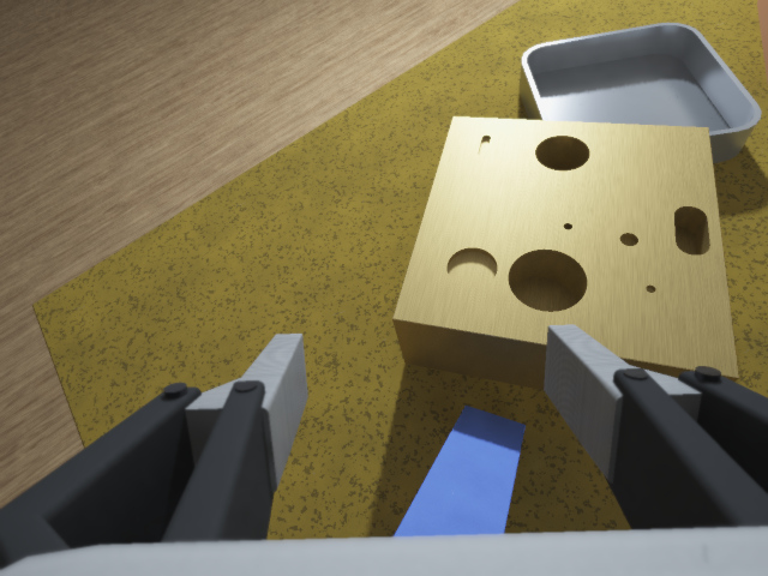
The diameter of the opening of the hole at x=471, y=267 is 3.6 cm.
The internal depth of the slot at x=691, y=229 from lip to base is 2.2 cm.
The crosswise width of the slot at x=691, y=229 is 2.1 cm.
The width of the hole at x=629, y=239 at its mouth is 1.2 cm.
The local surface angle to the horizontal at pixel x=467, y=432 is 48 degrees.
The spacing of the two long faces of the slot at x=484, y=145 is 0.8 cm.
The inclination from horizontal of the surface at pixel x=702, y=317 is 0 degrees.
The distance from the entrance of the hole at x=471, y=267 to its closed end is 0.5 cm.
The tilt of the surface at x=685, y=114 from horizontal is 0 degrees.
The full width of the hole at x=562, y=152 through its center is 4.3 cm.
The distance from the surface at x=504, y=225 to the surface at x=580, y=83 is 30.0 cm.
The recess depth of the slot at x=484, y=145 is 0.3 cm.
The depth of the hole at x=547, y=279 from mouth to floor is 3.5 cm.
